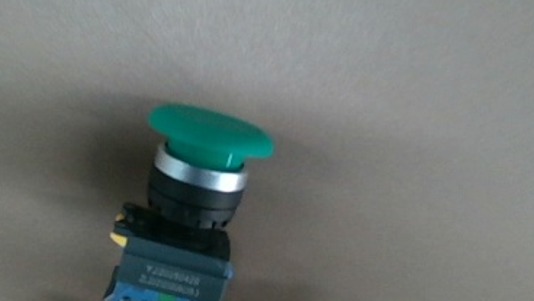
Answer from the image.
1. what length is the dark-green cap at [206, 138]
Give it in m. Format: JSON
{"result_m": 0.036}
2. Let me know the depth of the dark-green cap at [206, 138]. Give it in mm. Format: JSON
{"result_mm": 161}
